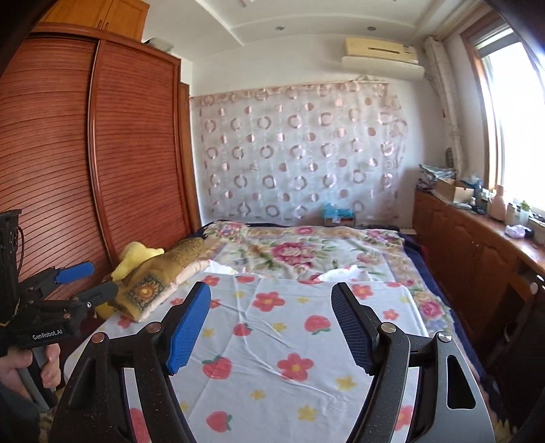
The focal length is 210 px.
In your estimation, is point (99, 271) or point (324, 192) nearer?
point (99, 271)

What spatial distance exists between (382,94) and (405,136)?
18.67 inches

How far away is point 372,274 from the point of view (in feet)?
2.974

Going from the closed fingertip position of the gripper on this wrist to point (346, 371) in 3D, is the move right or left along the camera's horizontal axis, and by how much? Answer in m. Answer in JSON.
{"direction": "right", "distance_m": 0.111}

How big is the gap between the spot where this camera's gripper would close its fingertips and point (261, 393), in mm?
213

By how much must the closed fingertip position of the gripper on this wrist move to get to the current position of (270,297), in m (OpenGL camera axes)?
(-0.003, -0.106, -0.312)

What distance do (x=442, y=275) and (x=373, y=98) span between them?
1.679m

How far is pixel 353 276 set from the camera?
0.903 m

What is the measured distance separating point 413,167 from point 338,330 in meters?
2.034

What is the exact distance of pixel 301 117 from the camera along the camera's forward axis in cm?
178.6

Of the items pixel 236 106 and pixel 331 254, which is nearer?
pixel 331 254

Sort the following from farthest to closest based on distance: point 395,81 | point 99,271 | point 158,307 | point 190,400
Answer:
point 395,81 > point 99,271 > point 158,307 > point 190,400

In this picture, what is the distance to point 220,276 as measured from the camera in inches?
21.00

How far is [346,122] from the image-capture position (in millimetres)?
1700

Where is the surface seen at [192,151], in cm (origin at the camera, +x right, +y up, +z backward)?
(-88.2, 90.1, -213.1)

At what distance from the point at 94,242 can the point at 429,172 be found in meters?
2.399

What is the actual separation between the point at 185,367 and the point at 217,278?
0.911 feet

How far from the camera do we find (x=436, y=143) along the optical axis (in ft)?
4.985

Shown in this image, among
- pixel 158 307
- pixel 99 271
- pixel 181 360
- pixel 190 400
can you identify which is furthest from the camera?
pixel 99 271

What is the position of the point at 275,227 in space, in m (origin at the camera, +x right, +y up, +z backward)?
(0.032, 0.033, -1.555)

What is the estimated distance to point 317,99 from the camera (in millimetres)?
1685

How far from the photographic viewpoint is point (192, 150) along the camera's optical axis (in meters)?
2.132

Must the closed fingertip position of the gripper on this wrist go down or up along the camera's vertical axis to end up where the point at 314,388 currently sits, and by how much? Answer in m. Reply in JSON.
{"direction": "down", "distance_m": 0.182}

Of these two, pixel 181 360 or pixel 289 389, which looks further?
pixel 289 389

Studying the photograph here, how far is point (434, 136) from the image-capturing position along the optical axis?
1498 mm

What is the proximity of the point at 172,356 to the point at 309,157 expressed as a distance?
2.044m

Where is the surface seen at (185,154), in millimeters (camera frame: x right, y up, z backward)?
(-598, 537, -1303)
